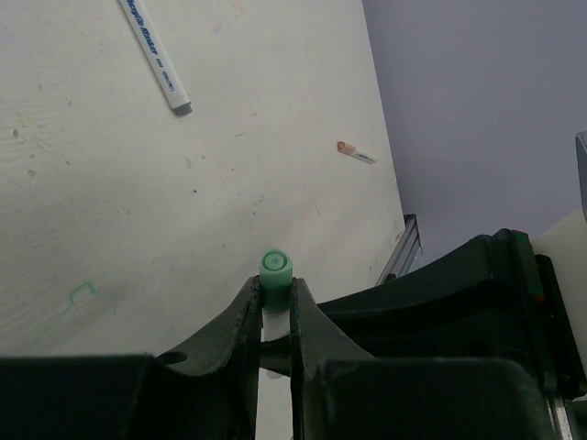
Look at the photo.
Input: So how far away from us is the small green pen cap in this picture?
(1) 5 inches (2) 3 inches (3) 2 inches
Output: 1
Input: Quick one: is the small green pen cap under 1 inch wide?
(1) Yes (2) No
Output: 1
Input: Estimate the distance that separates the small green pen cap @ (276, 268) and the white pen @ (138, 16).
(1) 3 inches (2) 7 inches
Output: 2
